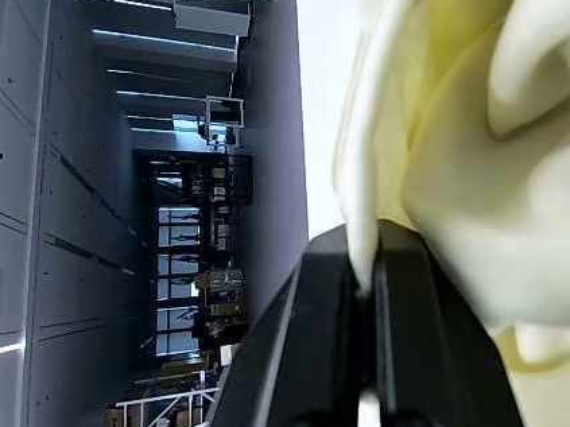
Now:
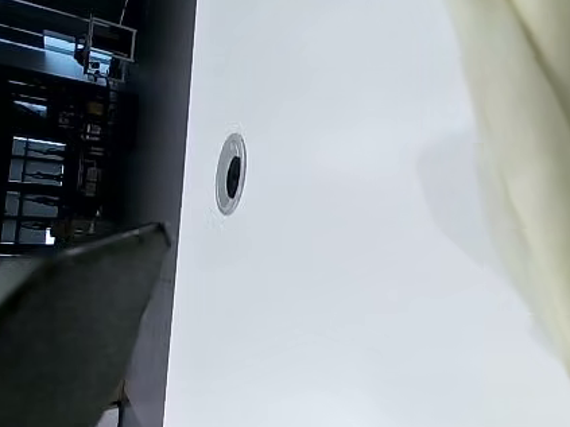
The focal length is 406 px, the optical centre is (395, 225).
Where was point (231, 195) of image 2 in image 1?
hidden
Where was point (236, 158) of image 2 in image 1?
hidden
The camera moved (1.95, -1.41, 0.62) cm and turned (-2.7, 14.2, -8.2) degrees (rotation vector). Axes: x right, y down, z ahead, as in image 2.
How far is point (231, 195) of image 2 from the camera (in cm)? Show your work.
In image 1: hidden, so can't triangulate
Estimated depth ≈ 32.5 cm
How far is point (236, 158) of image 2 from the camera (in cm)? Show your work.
In image 1: hidden, so can't triangulate
Estimated depth ≈ 32.3 cm
